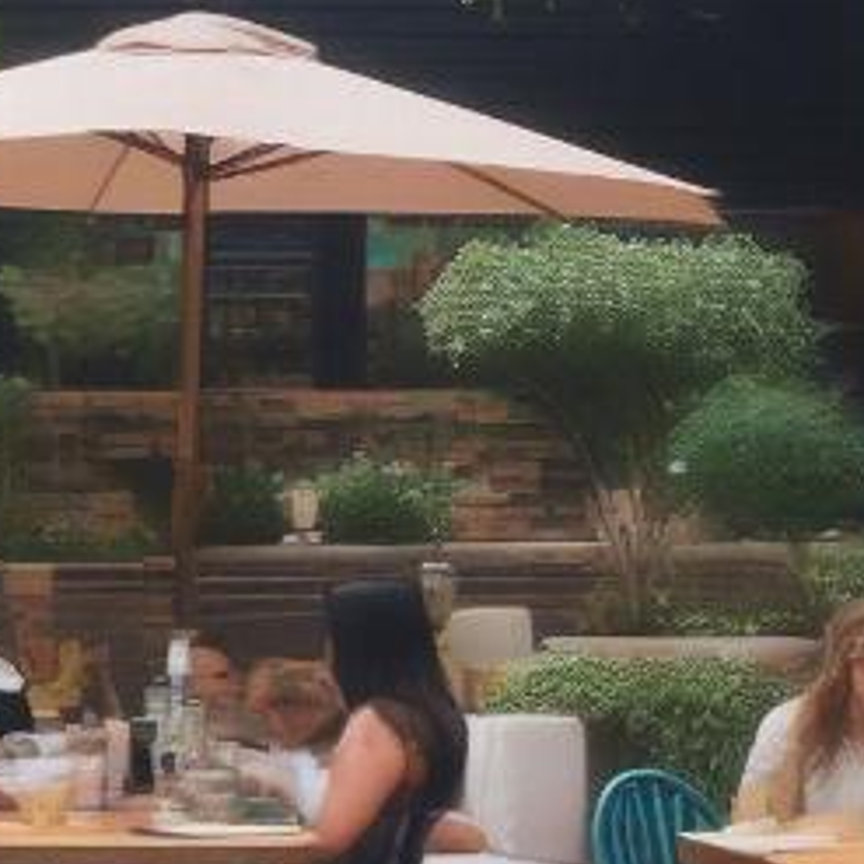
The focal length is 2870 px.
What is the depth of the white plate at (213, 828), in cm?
559.0
